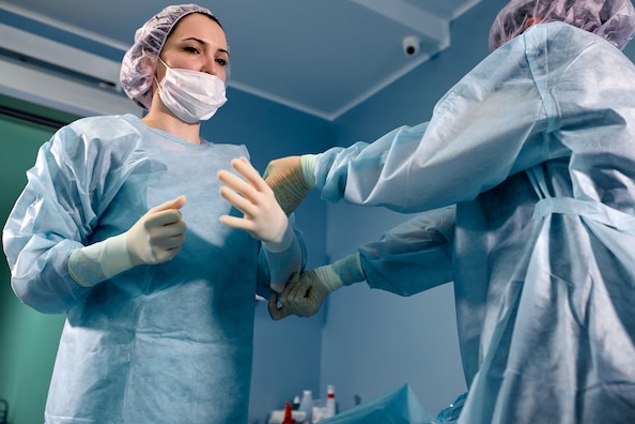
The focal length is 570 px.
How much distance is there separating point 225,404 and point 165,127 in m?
0.62

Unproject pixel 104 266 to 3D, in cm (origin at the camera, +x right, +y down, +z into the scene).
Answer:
(-37, 9, 99)

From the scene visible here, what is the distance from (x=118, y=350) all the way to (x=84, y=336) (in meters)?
0.07

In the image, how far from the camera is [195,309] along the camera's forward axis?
108 centimetres

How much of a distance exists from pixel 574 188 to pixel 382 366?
1714 millimetres

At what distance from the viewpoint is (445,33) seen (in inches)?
98.5

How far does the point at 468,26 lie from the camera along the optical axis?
7.87 feet

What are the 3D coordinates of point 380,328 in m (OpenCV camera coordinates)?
(0.27, 0.50, 2.46)

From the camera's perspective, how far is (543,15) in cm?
111

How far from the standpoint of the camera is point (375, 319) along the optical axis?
8.15 feet

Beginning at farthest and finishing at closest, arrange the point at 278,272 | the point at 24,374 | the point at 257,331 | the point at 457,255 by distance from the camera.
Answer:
1. the point at 24,374
2. the point at 257,331
3. the point at 278,272
4. the point at 457,255

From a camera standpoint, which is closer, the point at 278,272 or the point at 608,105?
the point at 608,105

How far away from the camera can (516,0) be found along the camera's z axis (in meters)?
1.18

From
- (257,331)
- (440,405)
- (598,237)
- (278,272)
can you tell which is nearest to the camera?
(598,237)

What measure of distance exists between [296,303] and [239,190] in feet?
1.32

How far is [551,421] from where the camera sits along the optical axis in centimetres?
71

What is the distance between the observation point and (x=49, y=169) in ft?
3.50

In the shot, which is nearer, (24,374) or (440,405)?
(440,405)

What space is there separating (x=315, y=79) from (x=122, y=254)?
6.69 ft

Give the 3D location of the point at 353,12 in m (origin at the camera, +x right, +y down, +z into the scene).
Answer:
(0.15, -0.83, 2.36)

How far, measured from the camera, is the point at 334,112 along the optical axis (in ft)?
10.2

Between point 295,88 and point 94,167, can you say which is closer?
point 94,167

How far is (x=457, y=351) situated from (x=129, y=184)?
4.69ft
